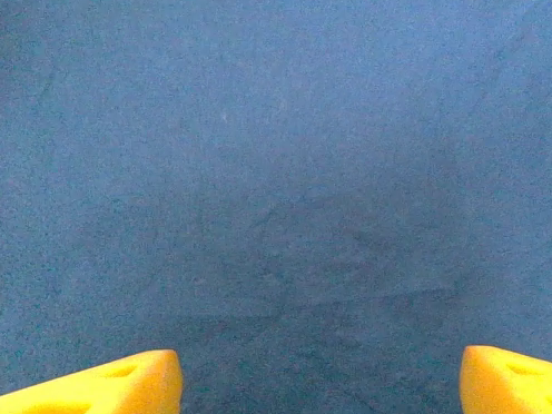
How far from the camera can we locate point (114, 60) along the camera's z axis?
18.2cm

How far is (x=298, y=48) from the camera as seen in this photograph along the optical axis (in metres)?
0.179

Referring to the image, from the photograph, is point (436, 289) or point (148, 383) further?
point (436, 289)

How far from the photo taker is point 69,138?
174mm

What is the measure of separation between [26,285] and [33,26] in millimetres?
105

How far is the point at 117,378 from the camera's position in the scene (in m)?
0.079

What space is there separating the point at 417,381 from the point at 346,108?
105mm

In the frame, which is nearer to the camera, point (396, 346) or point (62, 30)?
point (396, 346)

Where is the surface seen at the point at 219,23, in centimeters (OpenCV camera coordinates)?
(-2.3, -7.7, 18.5)

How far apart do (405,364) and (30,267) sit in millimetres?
138

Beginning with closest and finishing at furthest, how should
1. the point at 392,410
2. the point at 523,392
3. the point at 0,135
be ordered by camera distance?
the point at 523,392 < the point at 392,410 < the point at 0,135

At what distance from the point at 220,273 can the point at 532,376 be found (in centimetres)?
10.9

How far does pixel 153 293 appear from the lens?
0.159m

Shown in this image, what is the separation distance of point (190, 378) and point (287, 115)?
10.4cm

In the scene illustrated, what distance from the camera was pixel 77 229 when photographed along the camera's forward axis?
16.5 cm

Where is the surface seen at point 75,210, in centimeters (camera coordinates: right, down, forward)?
(-7.4, 0.1, 16.7)

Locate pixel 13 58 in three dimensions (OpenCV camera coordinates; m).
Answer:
(-0.104, -0.059, 0.182)

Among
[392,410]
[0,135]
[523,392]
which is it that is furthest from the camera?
[0,135]

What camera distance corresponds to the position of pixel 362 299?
15.6 centimetres

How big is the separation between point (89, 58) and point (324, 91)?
0.315ft

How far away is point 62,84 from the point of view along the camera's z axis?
7.07 inches

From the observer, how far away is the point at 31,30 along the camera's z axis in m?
0.185

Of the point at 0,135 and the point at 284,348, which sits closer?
the point at 284,348
